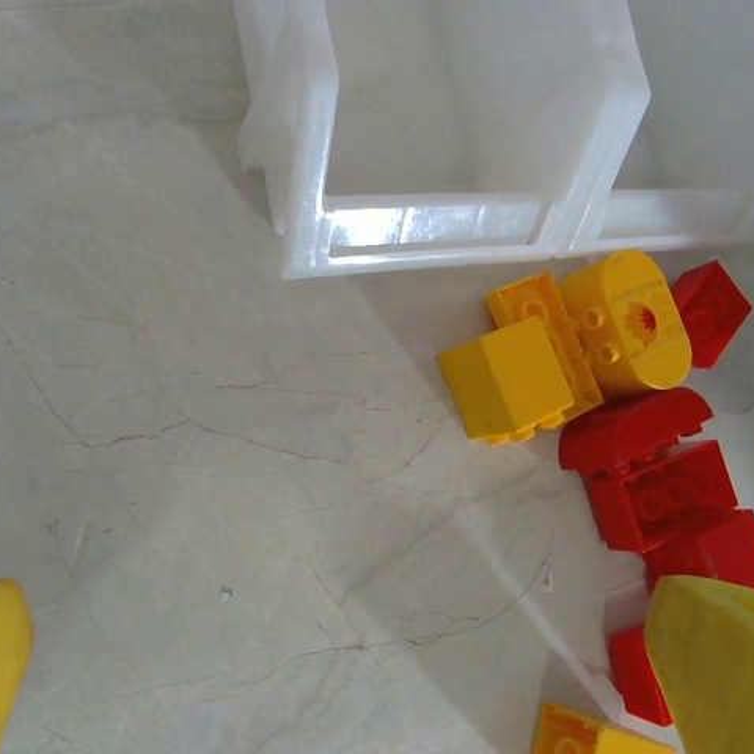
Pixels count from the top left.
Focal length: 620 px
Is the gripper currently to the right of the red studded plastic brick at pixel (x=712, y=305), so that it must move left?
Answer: Nope.
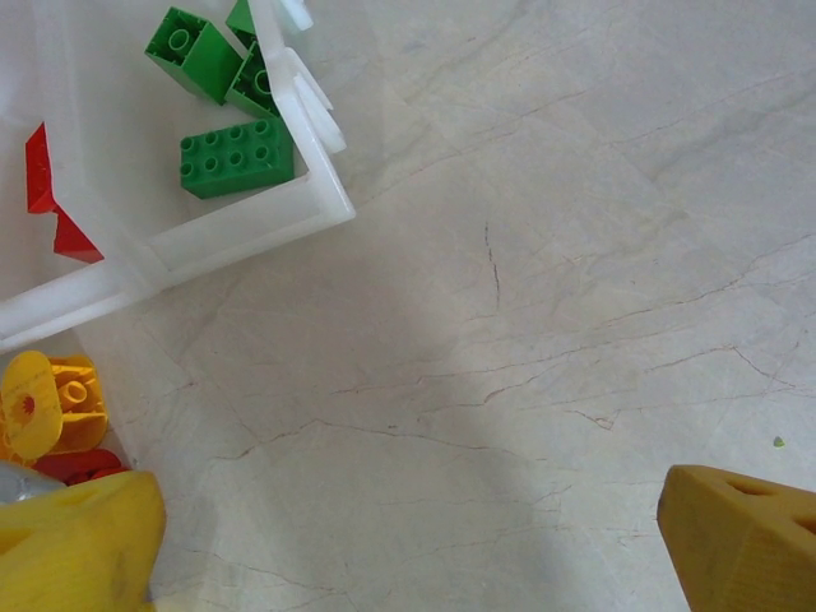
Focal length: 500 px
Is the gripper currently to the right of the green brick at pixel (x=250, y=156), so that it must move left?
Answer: Yep.
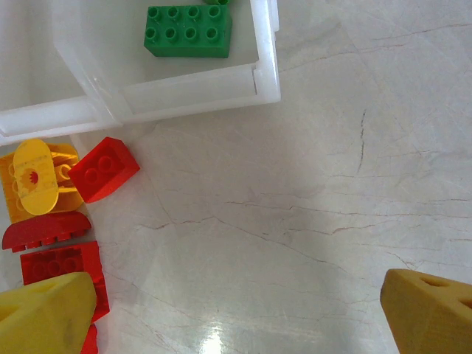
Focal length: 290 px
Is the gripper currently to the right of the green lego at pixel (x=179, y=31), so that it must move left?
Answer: Yep.
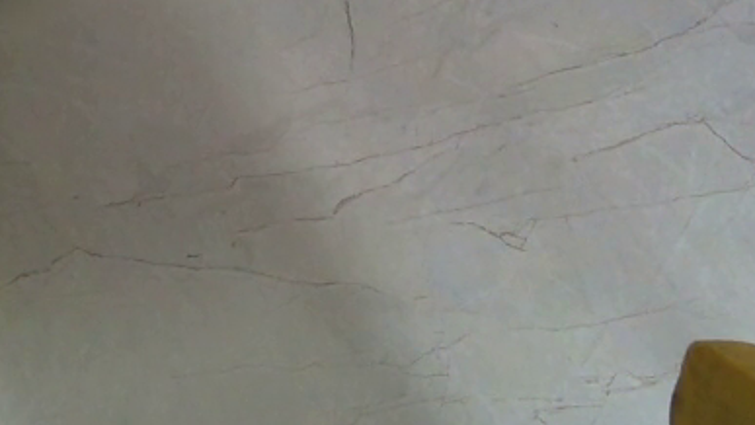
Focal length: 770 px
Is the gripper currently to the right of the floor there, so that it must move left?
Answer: Nope.
